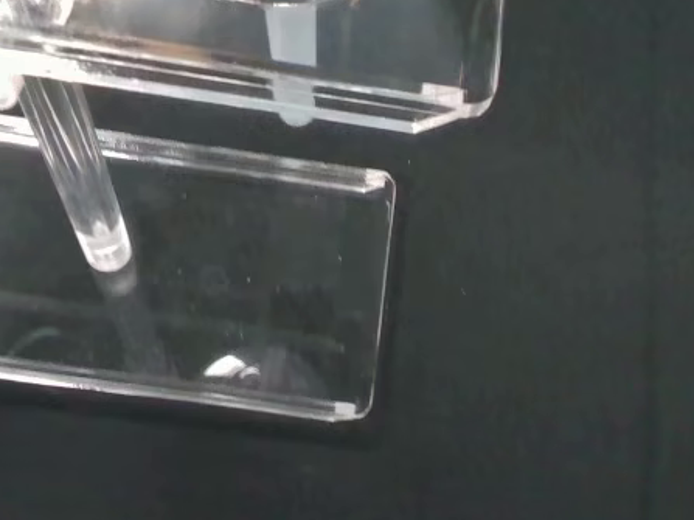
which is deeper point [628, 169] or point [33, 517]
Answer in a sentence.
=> That would be point [628, 169].
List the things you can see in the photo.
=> A clear plastic rack, a clear tube, a whitish tube and a dark surface are in view.
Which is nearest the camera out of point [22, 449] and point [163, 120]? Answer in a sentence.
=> It looks like point [22, 449] is nearer.
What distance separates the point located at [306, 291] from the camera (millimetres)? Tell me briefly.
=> 343 millimetres, roughly.
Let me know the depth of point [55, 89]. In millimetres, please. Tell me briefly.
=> 235 millimetres.
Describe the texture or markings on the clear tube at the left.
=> It is smooth and shiny, with pale lengthwise streaks of reflected light.
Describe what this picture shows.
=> A clear plastic rack with two levels holds tubes, including a clear round-bottomed one on the left, against a plain dark surface.
